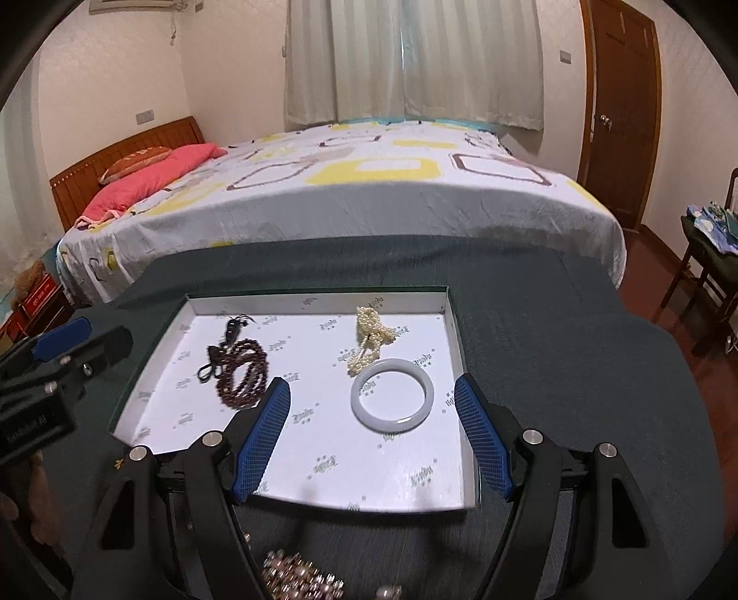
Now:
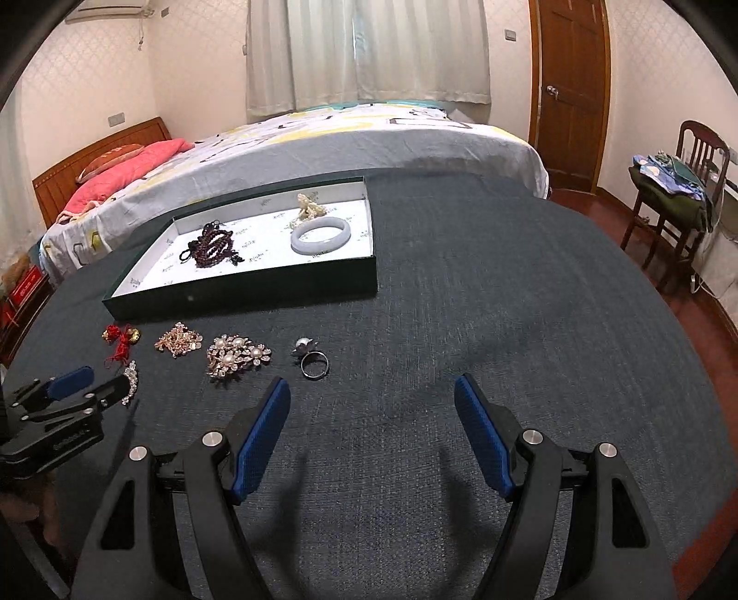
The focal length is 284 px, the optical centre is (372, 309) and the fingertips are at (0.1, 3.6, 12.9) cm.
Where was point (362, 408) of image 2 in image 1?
out of view
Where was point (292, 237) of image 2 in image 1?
[352, 390]
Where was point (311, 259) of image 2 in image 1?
[382, 446]
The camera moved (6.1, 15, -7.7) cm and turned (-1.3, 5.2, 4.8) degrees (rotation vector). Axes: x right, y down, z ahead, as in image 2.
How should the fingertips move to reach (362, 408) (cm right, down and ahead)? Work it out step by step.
Same point in image 1: out of view, so can't triangulate
Depth by eye ≈ 16.5 cm
Right of the camera ≈ -0.6 cm
Down from the camera ≈ 6.0 cm
From the fingertips = (right, down, depth) - fingertips = (-0.6, 6.0, 16.5) - (0.1, 3.6, 12.9) = (-0.7, 2.4, 3.6) cm
Is that point where the fingertips would close? no
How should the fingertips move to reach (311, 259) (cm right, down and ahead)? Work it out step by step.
Same point in image 1: (382, 446)
Lens distortion: small
With the camera's turn undone = (382, 446) rotated by (1.3, -5.2, -4.8) degrees = (367, 438)
Shift in y = 438 - 259 = 179 px
Pixels from centre = 438 - 309 = 129 px
Depth = (focal length · move down - pixels from centre · move ahead) / shift = (284 · 15 - 129 · (-7.7)) / 179 = (4260 - (-993.3)) / 179 = 5253.3 / 179 = 29.3 cm
Right of the camera ≈ -6.5 cm
Down from the camera ≈ -5.3 cm
From the fingertips = (right, down, depth) - fingertips = (-6.5, -5.3, 29.3) - (0.1, 3.6, 12.9) = (-6.6, -8.9, 16.4) cm
Is that point where the fingertips would close? no
